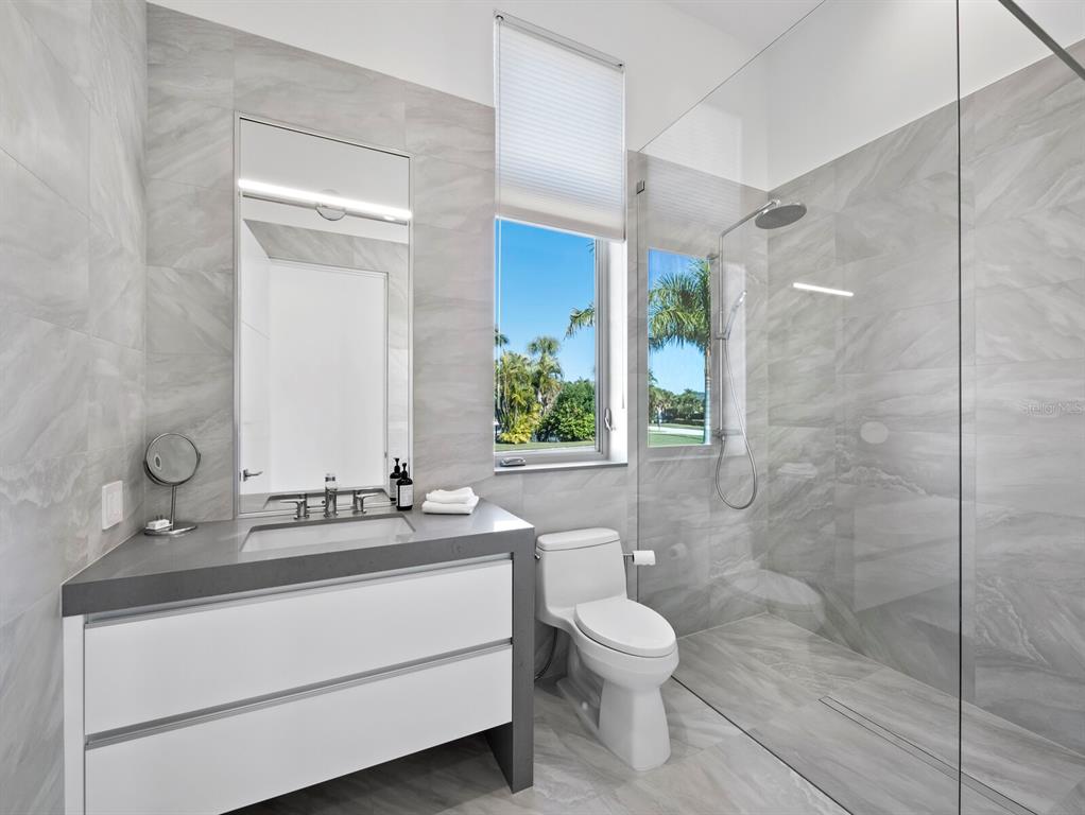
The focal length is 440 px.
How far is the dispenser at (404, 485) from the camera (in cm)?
180.9
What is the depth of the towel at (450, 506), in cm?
180.4
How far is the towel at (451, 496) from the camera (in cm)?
180.5
